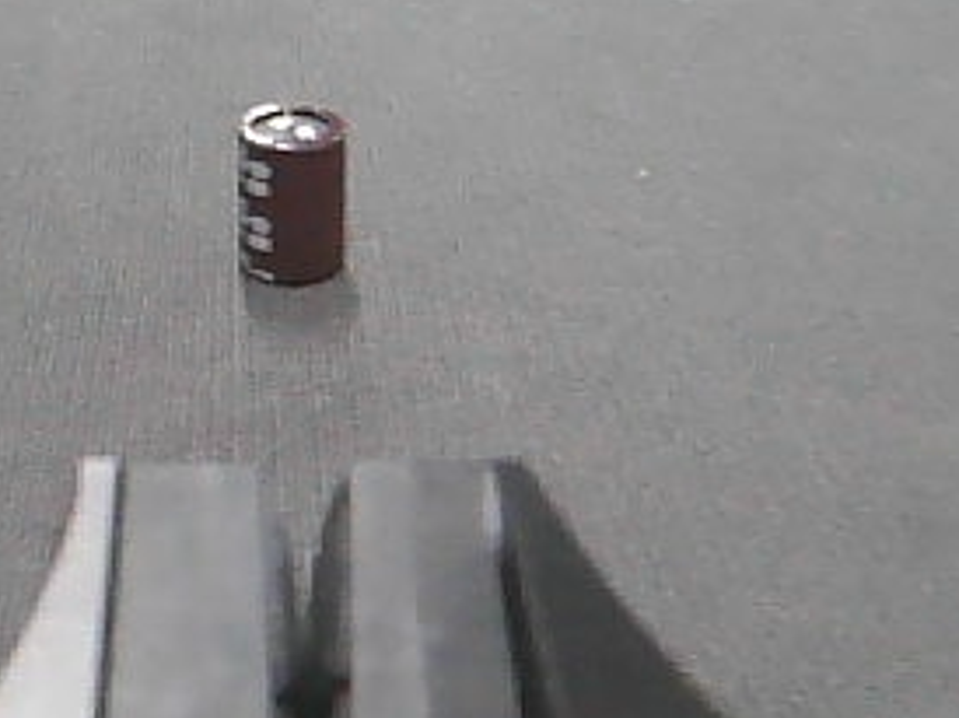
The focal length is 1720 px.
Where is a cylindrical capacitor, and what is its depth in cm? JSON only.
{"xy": [292, 141], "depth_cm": 44.6}
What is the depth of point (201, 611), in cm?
9.5
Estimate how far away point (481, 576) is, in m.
0.10
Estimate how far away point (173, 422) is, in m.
0.40
